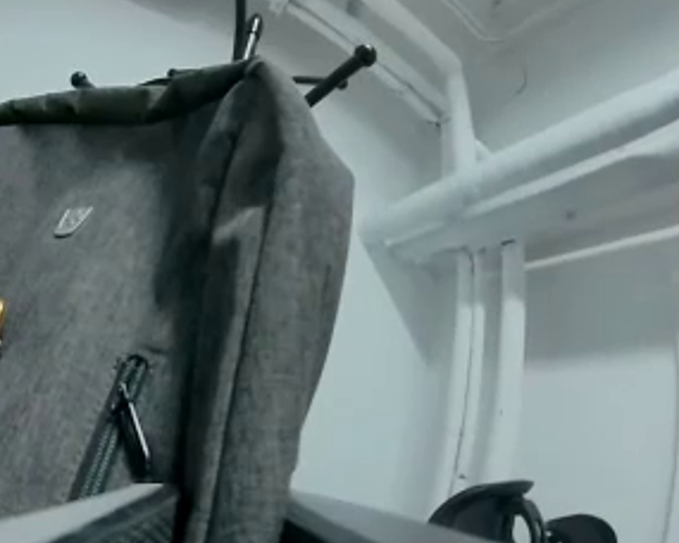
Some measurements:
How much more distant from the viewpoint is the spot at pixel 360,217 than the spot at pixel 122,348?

158 cm

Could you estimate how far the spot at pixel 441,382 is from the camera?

176 cm

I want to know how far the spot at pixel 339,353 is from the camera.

146 cm

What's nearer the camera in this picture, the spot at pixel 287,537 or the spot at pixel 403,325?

The spot at pixel 287,537

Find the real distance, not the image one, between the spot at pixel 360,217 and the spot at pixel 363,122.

55 cm

